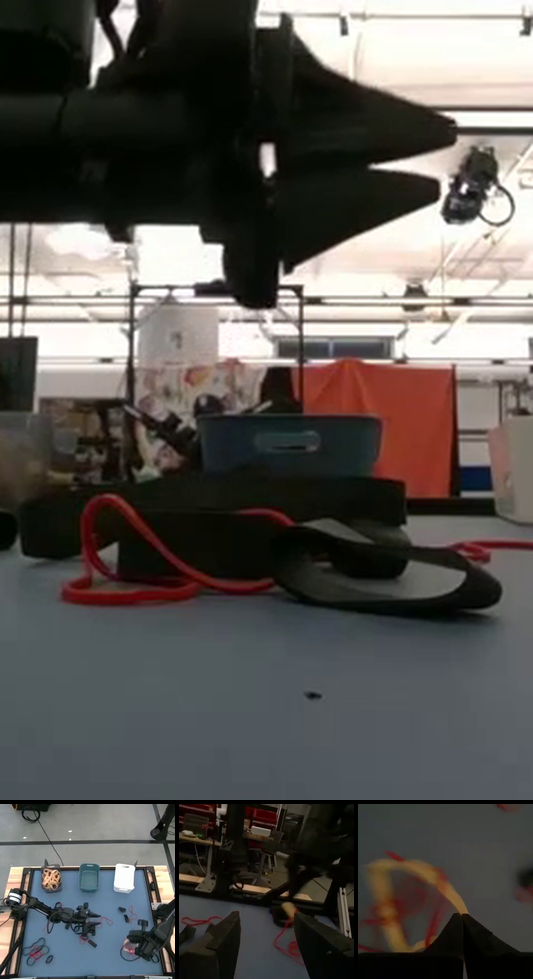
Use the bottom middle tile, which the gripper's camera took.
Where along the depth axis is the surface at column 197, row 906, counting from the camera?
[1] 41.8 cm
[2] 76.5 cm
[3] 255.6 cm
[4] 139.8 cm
1
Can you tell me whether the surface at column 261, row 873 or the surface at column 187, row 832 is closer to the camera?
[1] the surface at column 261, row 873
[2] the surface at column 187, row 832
2
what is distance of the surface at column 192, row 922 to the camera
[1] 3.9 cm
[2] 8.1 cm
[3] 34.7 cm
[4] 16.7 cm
3
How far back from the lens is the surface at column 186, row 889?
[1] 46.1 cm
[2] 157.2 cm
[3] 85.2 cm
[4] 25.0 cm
1
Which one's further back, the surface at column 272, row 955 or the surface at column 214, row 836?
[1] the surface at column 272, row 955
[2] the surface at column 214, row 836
2
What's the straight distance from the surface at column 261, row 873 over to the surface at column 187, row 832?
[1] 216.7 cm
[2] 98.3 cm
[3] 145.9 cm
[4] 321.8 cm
3
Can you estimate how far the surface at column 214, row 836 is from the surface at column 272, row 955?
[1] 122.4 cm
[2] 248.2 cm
2
